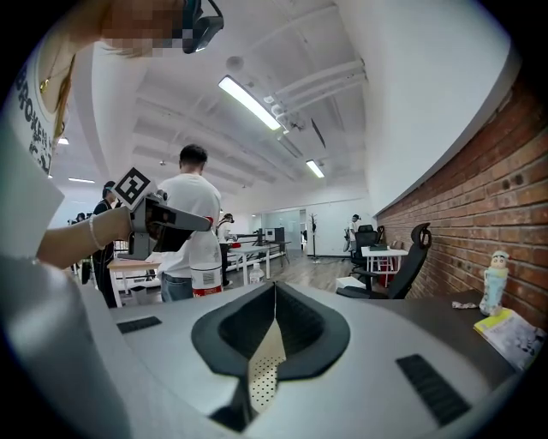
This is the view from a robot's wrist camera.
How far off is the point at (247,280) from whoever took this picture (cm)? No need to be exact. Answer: Approximately 270 cm.
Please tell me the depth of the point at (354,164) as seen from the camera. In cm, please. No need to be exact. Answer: About 373 cm from the camera.
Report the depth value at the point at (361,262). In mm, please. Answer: Close to 2254 mm.
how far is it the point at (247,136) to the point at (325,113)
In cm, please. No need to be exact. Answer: Looks like 191 cm.
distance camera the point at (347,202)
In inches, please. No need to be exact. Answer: Maybe 172 in.
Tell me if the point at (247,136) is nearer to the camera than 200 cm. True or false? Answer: false
